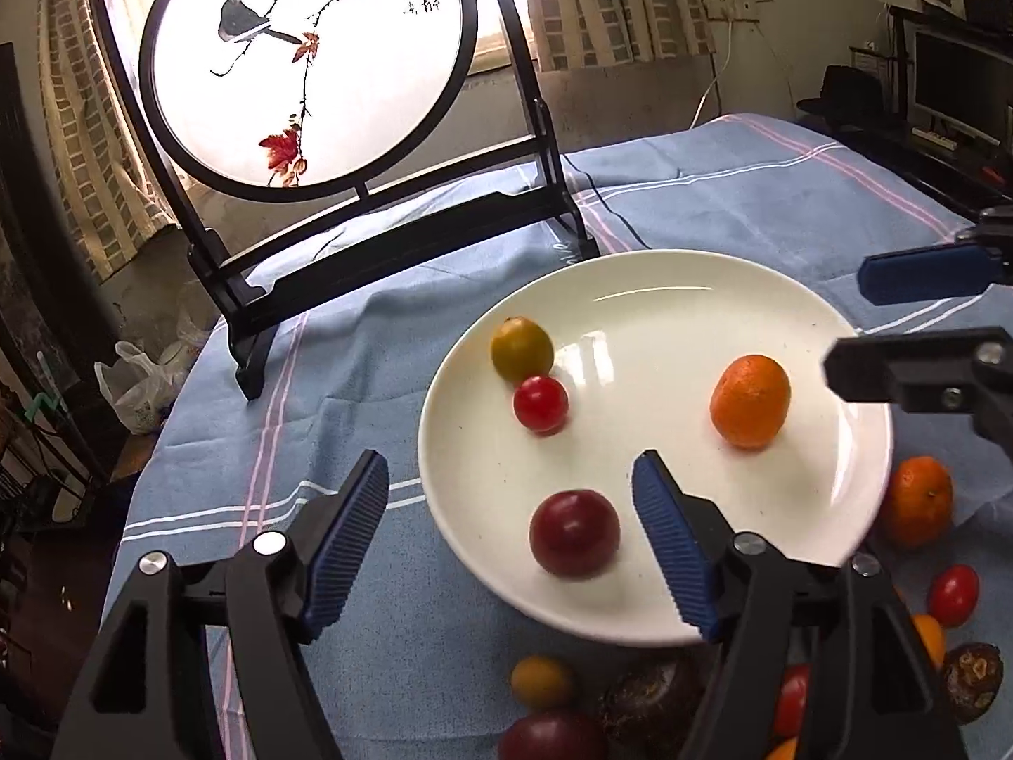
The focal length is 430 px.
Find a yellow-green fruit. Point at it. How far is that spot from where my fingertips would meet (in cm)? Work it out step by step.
Where the fingertips would meet: pixel (508, 461), depth ≈ 13.1 cm
Yellow-green fruit: pixel (521, 345), depth ≈ 24.8 cm
Ahead = object depth − fingertip depth = 24.8 − 13.1 = 11.7 cm
Right of the fingertips ≈ 0.7 cm
Down from the fingertips ≈ -3.7 cm
Straight-line distance = √(ahead² + right² + down²) = √(11.7² + 0.7² + (-3.7)²) = 12.3 cm
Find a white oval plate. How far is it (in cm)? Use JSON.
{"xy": [646, 328], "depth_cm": 28.0}
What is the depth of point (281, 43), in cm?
25.1
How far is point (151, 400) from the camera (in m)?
0.815
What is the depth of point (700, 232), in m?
0.366
